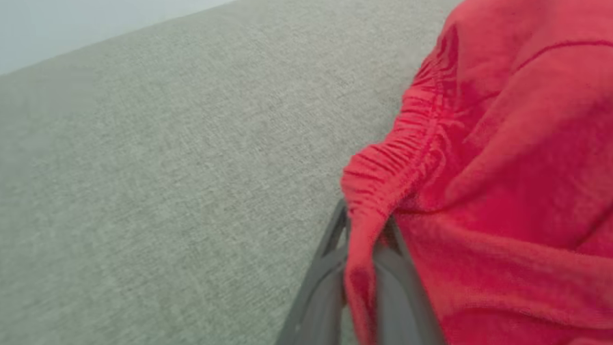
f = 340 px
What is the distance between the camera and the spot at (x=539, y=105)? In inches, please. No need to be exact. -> 4 in
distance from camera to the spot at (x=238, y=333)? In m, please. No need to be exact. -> 0.11 m
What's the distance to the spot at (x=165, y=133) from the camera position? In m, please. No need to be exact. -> 0.17 m
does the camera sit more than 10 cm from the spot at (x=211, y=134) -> Yes
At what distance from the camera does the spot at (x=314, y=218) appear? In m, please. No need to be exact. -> 0.13 m
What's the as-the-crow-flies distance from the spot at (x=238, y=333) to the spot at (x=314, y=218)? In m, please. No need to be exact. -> 0.05 m
